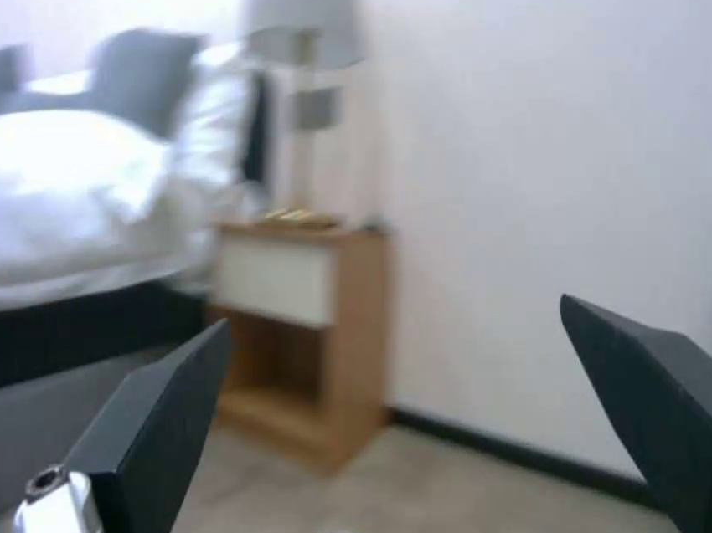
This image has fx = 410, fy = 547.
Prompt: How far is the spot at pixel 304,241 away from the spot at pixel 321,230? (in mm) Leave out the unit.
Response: 93

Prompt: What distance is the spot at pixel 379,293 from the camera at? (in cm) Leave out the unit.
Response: 112

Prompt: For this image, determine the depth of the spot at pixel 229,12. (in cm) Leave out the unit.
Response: 145

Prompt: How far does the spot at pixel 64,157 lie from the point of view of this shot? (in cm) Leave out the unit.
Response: 83

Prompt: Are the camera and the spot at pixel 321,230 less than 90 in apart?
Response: Yes.

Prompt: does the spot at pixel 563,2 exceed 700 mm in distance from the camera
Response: Yes.

